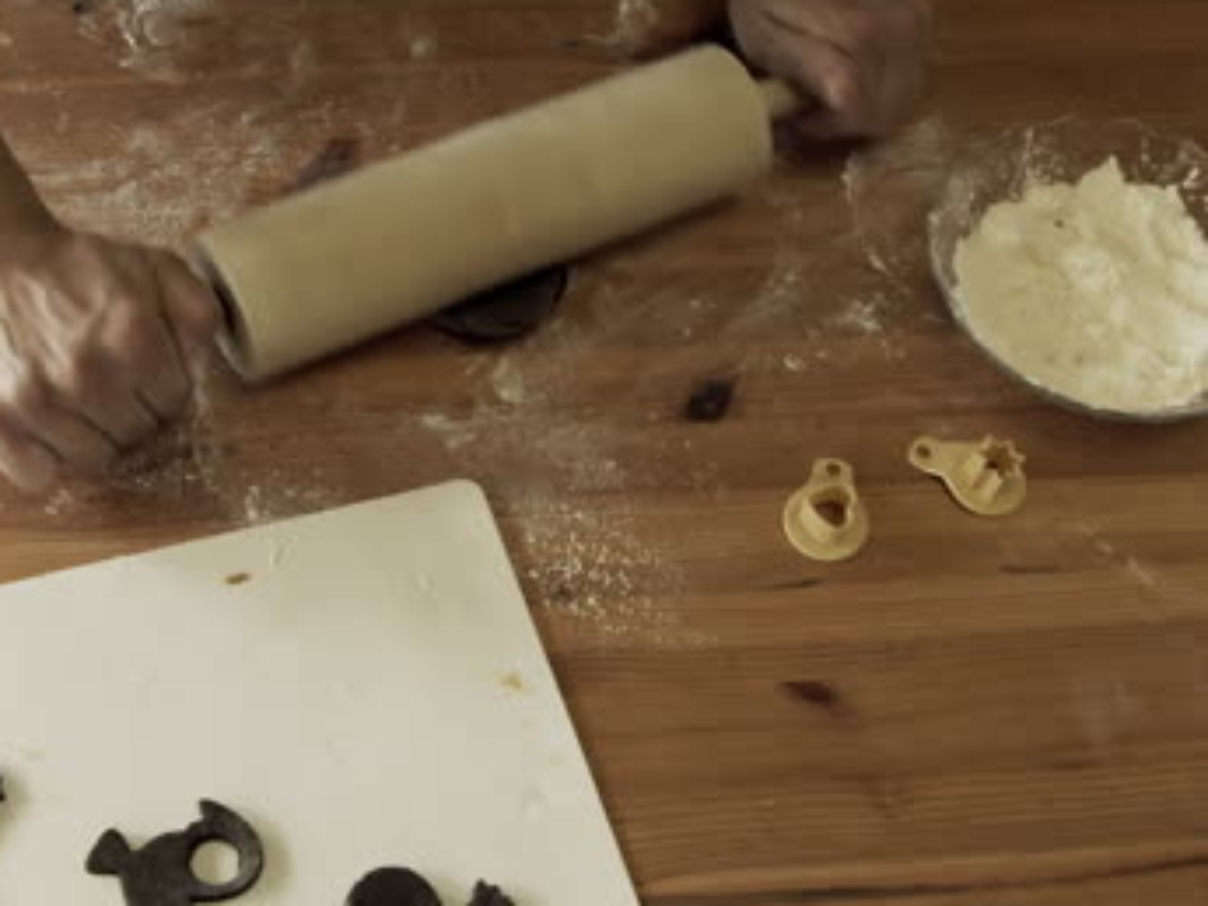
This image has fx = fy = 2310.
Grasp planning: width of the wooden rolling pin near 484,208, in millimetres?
60
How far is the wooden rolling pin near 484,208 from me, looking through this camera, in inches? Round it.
36
